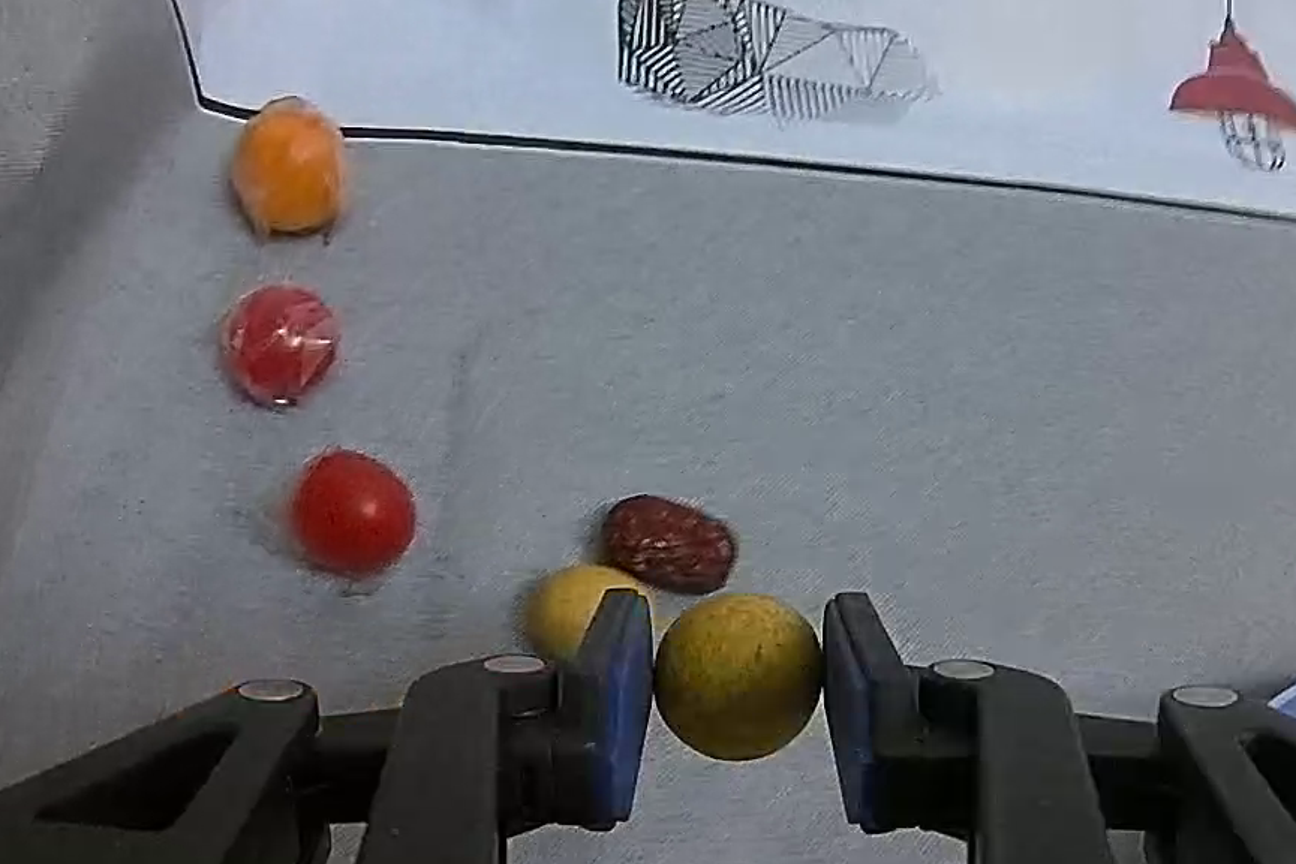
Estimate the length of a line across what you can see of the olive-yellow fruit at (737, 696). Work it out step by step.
Real span ≈ 2.3 cm
Endpoints: (737, 593), (737, 759)
Apparent span = 759 - 593 = 166 px
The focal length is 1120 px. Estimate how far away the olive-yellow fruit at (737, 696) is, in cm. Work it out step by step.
Distance = focal length · real span / apparent span = 1120 · 2.3 / 166 = 15.5 cm
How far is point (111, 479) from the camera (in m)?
0.262
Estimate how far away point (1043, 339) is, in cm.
36.2
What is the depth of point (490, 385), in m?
0.311
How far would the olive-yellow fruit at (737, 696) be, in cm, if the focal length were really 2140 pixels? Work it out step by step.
Distance = focal length · real span / apparent span = 2140 · 2.3 / 166 = 29.7 cm
